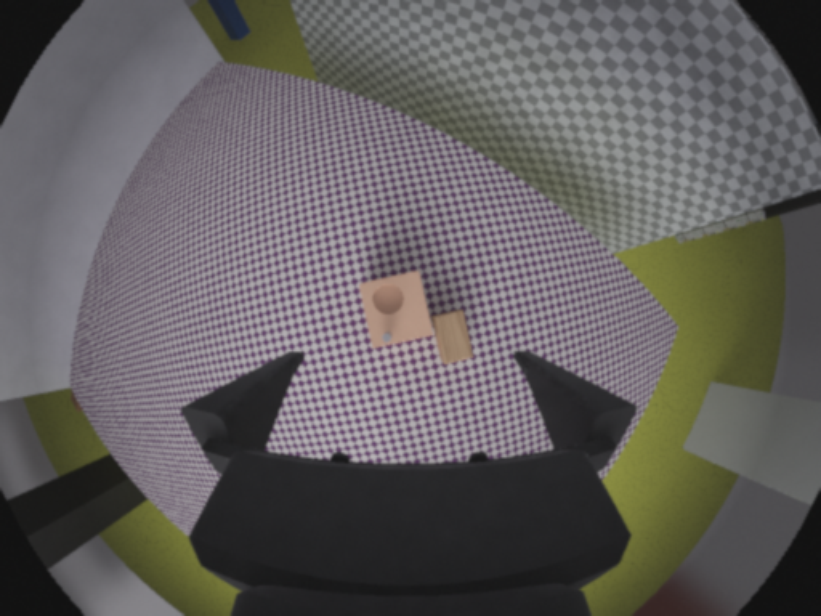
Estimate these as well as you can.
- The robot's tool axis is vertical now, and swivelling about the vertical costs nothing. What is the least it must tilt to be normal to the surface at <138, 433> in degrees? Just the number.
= 0
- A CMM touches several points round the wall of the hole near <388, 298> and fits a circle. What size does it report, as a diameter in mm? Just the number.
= 32
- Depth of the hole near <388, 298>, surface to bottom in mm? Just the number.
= 7
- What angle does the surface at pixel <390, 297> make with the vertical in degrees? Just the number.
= 89
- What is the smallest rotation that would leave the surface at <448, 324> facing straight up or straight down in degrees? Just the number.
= 0
